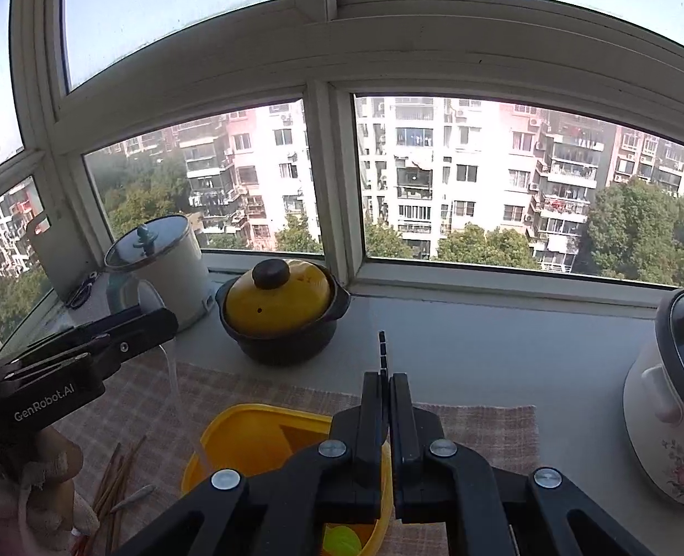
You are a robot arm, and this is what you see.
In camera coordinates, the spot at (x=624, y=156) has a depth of 35.2 centimetres.
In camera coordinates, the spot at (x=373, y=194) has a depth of 52.2 centimetres.
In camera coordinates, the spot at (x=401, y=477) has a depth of 7.0 centimetres.
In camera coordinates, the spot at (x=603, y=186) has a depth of 39.4 centimetres.
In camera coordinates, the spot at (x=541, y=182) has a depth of 42.9 centimetres.
